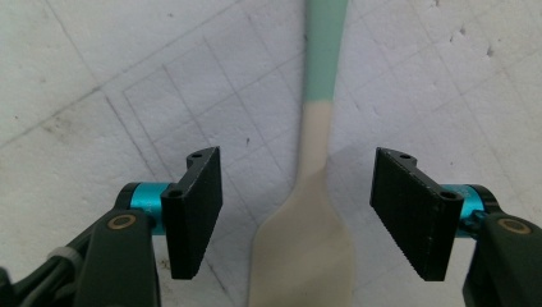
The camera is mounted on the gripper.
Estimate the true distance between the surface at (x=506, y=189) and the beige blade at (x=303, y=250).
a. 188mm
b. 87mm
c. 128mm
b

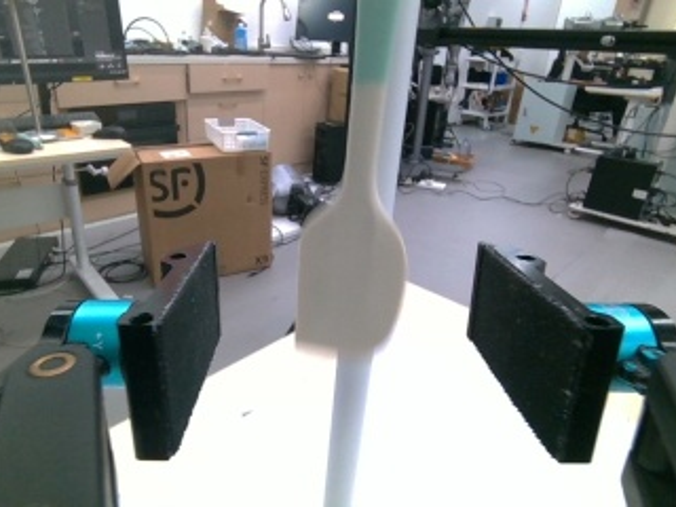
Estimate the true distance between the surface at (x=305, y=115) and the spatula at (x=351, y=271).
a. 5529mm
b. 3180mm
b

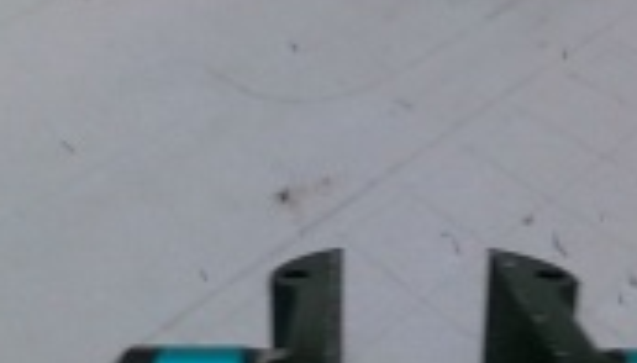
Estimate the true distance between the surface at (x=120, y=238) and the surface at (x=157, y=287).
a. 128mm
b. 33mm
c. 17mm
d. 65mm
c

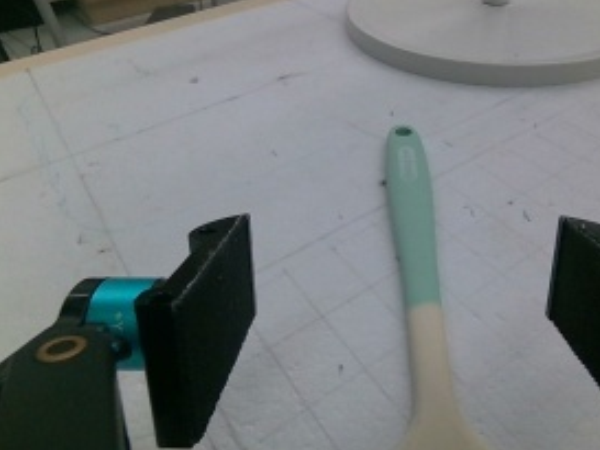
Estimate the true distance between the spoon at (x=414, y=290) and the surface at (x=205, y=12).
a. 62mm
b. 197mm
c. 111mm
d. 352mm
d

